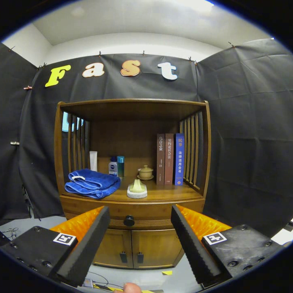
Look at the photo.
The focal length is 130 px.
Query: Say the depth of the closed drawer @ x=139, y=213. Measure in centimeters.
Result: 39.5
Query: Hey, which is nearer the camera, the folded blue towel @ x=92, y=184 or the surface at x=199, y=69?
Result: folded blue towel @ x=92, y=184
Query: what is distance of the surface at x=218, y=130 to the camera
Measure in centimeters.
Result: 97.2
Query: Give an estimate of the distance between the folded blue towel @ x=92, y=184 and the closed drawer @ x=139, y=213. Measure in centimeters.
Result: 20.8
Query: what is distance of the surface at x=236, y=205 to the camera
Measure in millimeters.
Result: 732
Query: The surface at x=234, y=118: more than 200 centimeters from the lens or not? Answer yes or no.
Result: no
